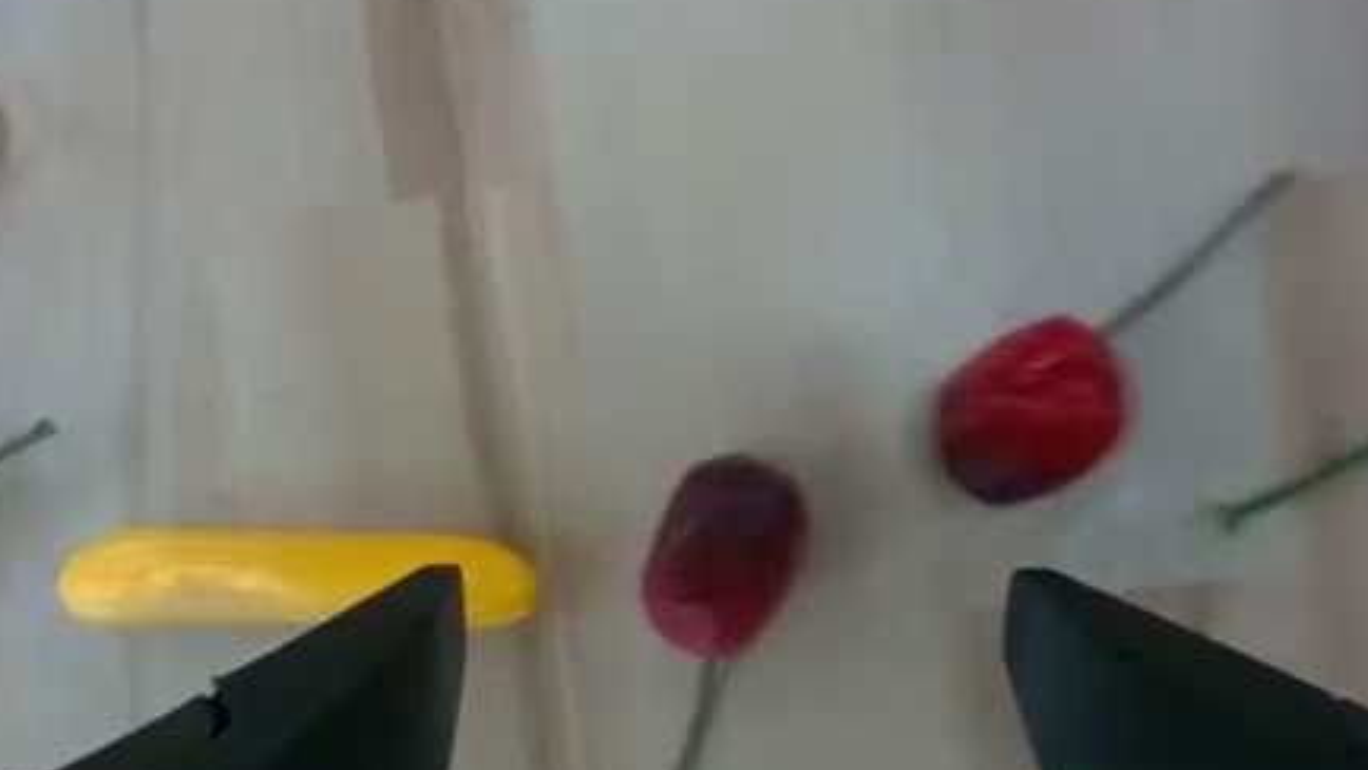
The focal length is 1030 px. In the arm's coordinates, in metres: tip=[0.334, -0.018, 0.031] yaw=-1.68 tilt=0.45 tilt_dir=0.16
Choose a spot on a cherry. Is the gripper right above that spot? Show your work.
Cherry: pixel (726, 549)
Spot straight below the gripper: (744, 602)
Offset right in the image ≈ -0.003 m
Offset up in the image ≈ 0.007 m
Image right, in the arm's axes = (cos(yaw), sin(yaw)) = (cos(-1.68), sin(-1.68)) = (-0.109, -0.994)
Image up, in the arm's axes = (-sin(yaw), cos(yaw)) = (0.994, -0.109)
Move = offset right × image right + offset up × image up = -0.003 × (-0.109, -0.994) + 0.007 × (0.994, -0.109) = (0.007, 0.002) m
Target = tip + move = (0.334, -0.018) + (0.007, 0.002) = (0.341, -0.016) m
Distance to move = √(0.007² + 0.002²) = 0.007 m
Lined up (within 0.02 m)? 0.007 < 0.02, so yes
